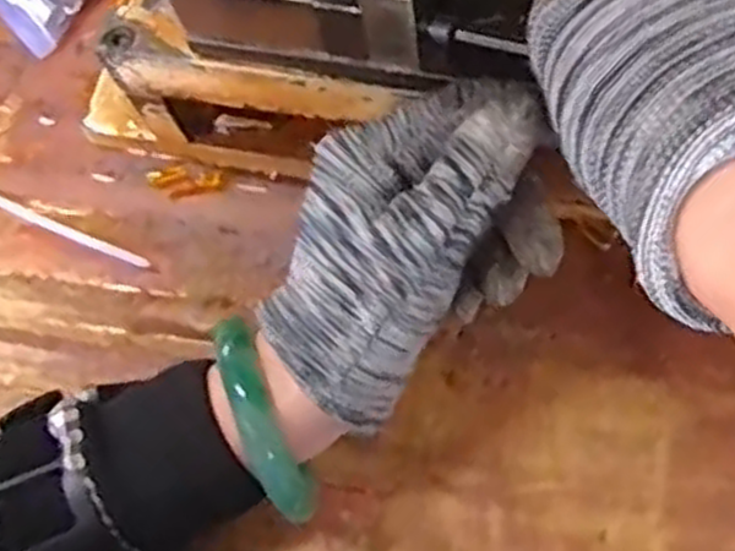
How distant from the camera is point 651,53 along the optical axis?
0.19m

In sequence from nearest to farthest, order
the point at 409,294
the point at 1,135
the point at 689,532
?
1. the point at 409,294
2. the point at 689,532
3. the point at 1,135

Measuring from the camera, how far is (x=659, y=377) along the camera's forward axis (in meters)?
0.36

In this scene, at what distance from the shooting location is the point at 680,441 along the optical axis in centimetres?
34.9

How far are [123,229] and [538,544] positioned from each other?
0.21 meters

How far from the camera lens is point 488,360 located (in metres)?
0.37

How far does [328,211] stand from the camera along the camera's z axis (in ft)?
0.94

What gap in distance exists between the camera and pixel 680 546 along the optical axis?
33.5 centimetres

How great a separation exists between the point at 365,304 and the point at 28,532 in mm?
120

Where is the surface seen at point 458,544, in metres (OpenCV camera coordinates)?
(0.034, 0.094, 0.347)

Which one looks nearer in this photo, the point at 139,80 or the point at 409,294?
the point at 409,294

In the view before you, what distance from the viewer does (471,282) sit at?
0.31 m

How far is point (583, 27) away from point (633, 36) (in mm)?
13

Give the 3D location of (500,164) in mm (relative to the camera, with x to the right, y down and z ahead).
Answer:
(40, -33, 277)

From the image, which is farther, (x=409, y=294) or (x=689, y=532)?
(x=689, y=532)

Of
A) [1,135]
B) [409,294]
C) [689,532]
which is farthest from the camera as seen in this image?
[1,135]

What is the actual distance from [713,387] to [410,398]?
114 millimetres

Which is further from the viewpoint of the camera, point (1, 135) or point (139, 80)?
point (1, 135)

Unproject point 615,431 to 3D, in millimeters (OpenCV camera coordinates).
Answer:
(93, 57, 353)

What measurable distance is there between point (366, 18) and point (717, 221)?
14.0cm

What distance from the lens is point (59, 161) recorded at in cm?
41.6

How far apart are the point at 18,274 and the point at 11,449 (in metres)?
0.11

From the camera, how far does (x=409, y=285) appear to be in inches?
11.01
